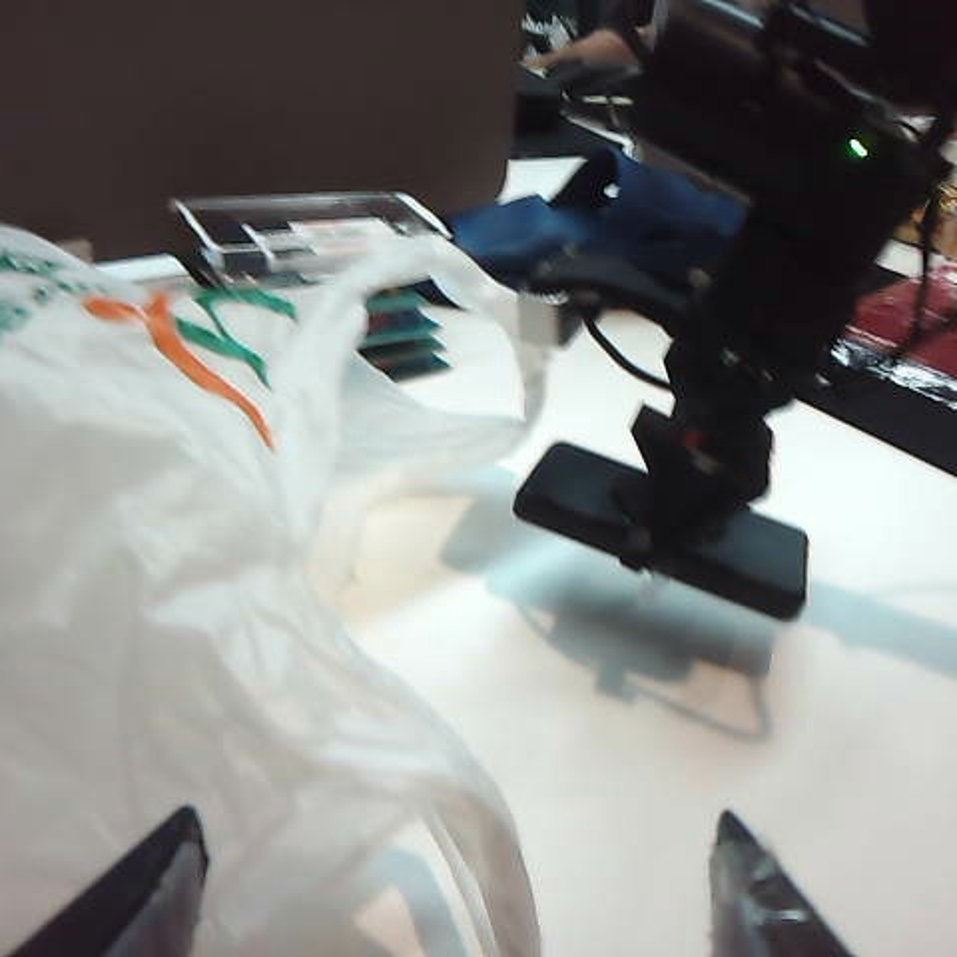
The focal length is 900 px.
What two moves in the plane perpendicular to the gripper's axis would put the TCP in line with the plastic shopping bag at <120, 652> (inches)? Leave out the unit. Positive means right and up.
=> [-4.1, -3.0]
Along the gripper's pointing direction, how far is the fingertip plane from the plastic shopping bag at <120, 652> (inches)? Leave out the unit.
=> 4.8
